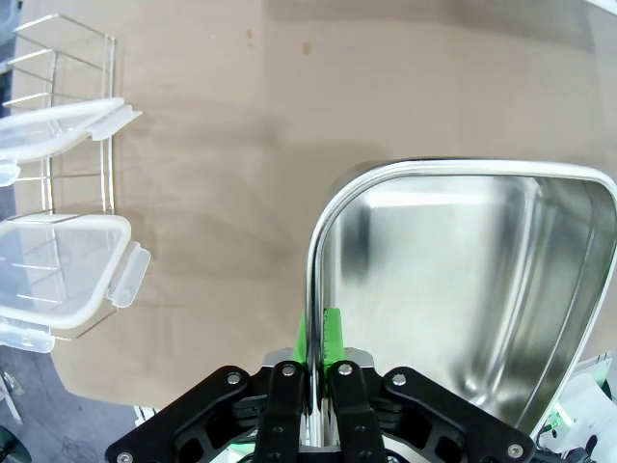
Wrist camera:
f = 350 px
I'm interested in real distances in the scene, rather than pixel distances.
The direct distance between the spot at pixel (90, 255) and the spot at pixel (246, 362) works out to 20.8 centimeters.
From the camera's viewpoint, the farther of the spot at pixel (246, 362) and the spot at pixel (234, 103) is the spot at pixel (246, 362).
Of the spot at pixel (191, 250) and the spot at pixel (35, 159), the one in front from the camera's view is the spot at pixel (35, 159).
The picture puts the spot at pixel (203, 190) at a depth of 33.6 centimeters.
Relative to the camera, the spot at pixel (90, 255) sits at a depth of 31.0 centimeters.
